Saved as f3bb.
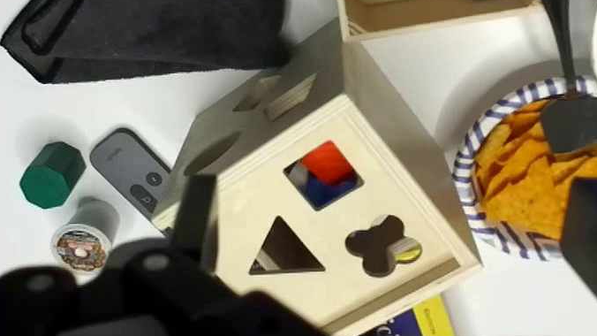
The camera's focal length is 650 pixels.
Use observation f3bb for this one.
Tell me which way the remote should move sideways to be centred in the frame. Right.
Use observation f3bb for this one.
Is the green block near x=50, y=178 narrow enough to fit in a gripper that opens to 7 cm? Yep.
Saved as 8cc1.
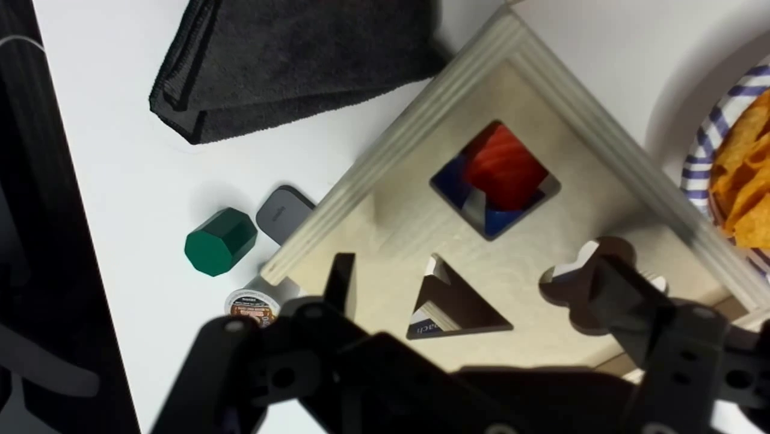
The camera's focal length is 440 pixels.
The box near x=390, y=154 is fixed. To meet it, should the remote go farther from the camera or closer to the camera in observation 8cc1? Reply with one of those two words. Closer.
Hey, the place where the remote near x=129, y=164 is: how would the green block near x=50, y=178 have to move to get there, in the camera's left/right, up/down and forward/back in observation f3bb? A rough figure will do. Right: 5 cm, up: 1 cm and forward: 3 cm.
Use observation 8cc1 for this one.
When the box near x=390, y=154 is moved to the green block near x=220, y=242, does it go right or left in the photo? Left.
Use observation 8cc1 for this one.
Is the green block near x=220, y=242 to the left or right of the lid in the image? Left.
